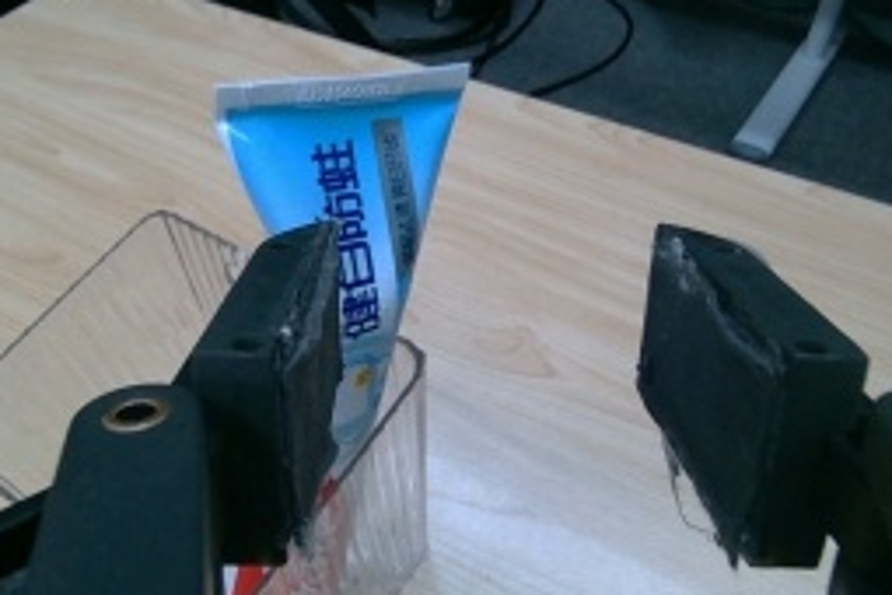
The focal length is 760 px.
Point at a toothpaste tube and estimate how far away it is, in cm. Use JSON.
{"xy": [362, 211], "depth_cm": 16.6}
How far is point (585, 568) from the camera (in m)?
0.272
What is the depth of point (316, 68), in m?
0.503
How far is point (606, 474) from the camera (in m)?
0.296
